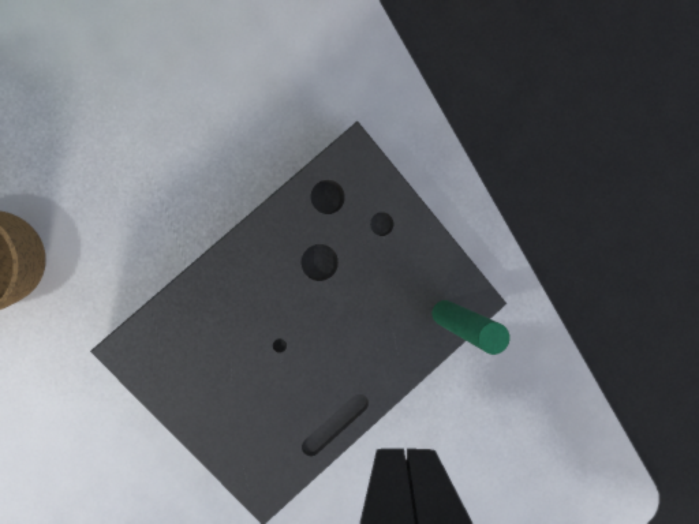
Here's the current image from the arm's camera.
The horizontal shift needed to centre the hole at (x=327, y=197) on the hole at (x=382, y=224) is 2 cm.
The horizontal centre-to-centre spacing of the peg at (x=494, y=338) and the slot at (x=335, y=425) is 5 cm.
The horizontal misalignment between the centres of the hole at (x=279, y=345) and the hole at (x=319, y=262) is 3 cm.
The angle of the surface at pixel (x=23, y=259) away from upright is 1°.
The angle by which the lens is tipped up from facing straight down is 10°.
